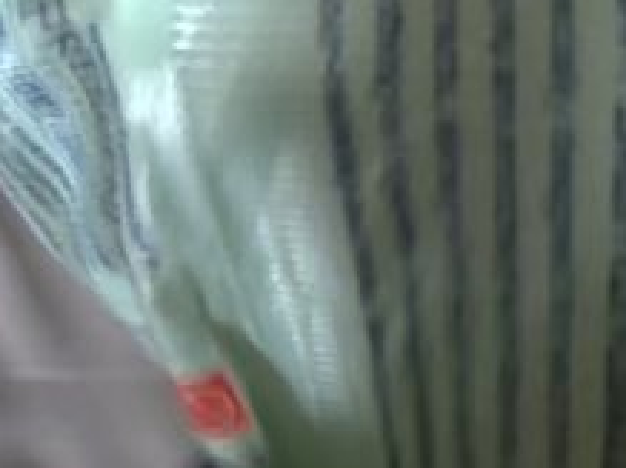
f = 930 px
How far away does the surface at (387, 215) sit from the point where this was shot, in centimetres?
About 6.6 cm.
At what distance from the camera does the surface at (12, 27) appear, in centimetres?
Its depth is about 8.0 cm.
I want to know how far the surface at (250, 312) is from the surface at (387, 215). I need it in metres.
Looks like 0.013 m.
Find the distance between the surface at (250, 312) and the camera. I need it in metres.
Around 0.071 m.
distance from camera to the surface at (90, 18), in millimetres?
The depth is 77 mm.
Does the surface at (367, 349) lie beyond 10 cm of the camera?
No
